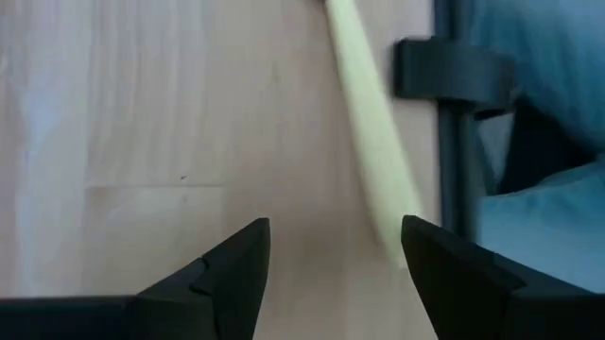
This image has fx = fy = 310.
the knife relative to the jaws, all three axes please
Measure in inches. right: 0.6 inches, up: 0.9 inches and forward: 1.3 inches
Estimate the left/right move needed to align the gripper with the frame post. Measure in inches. right: 2.5 inches
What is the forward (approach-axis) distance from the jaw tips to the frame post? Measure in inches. 1.7 inches
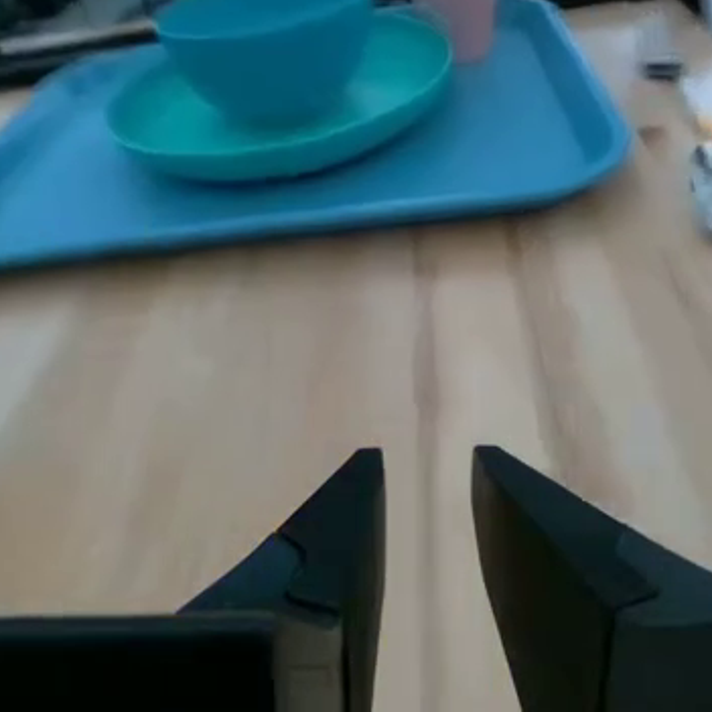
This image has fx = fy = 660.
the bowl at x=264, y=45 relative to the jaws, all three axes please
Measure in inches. left: 2.7 inches, up: 3.8 inches and forward: 13.0 inches
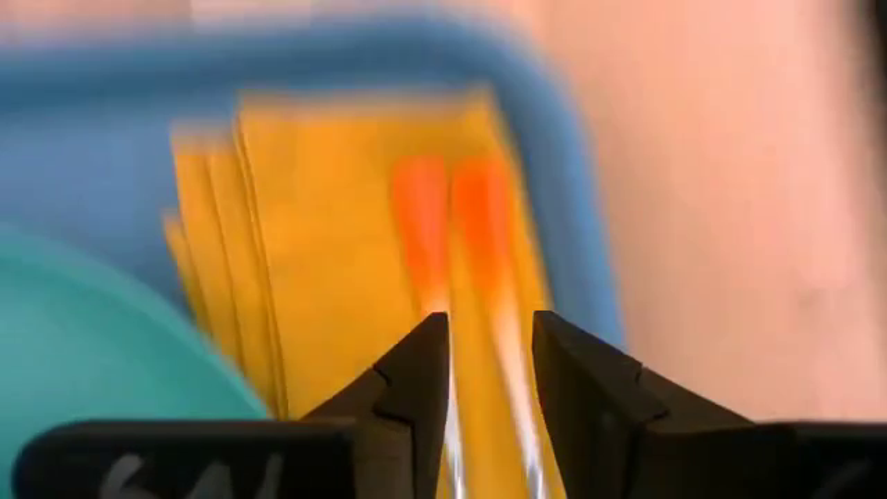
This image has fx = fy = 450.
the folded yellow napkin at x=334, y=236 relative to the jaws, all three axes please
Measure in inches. left: 2.0 inches, up: 0.1 inches and forward: 2.3 inches
